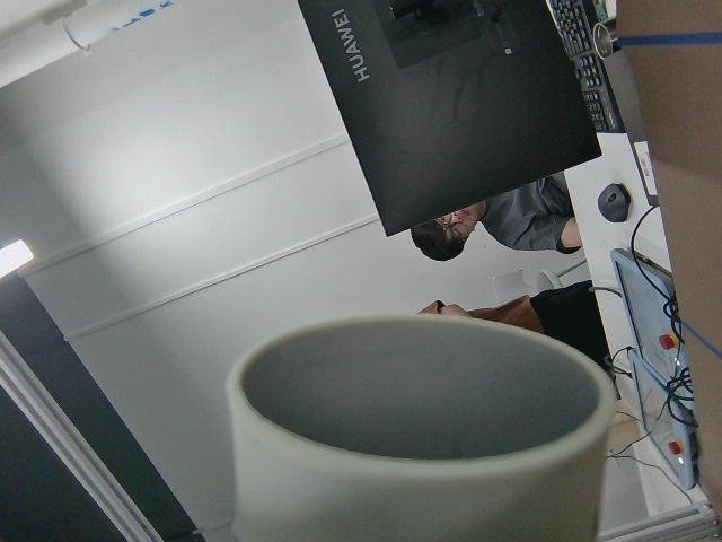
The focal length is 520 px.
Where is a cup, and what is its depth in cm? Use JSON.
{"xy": [420, 428], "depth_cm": 15.4}
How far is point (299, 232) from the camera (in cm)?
269.6
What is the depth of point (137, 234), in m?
2.690
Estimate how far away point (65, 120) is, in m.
2.486
